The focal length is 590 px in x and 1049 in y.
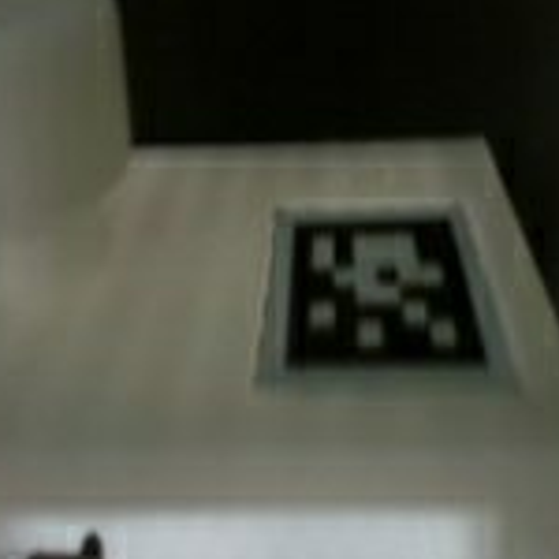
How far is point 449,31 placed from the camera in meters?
0.092

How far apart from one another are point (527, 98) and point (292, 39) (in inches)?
1.51

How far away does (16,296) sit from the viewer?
7.2 cm

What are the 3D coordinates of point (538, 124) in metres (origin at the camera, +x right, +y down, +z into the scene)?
(0.042, -0.014, 0.094)

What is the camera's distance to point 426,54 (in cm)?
9.4

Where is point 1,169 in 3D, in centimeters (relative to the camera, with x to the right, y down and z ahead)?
(-3.0, -0.7, 6.7)

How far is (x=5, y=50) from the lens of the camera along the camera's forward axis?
64mm

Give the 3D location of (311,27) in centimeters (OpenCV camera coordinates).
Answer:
(0.5, -2.3, 9.5)

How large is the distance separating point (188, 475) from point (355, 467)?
1.6cm

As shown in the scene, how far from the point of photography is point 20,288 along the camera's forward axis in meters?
0.073

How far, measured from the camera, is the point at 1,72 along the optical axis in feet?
0.212

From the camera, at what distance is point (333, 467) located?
5.4cm

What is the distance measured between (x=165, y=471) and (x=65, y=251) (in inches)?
1.01

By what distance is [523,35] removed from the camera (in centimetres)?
9.1

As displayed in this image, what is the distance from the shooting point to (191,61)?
9.8 cm
